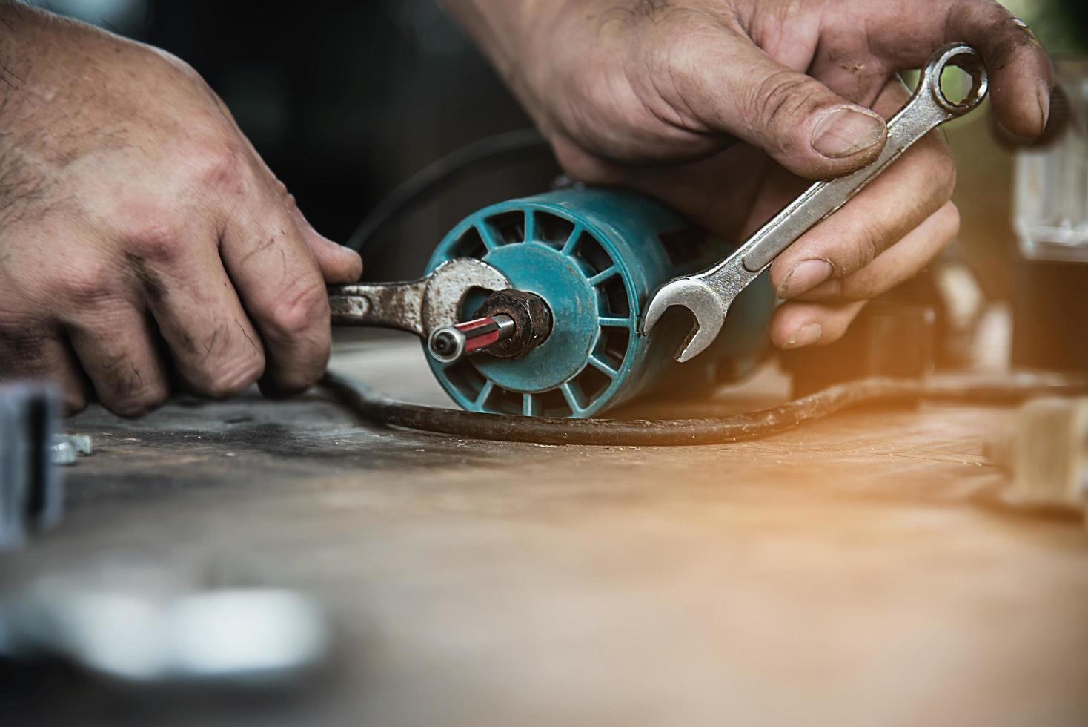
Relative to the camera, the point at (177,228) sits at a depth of 0.510 m.
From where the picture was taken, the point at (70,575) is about 0.358 m away.
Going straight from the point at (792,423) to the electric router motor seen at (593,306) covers 0.086 m.
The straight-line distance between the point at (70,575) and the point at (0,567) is 0.018 m.
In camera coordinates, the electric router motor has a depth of 0.517 m.
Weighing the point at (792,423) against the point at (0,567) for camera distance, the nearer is the point at (0,567).
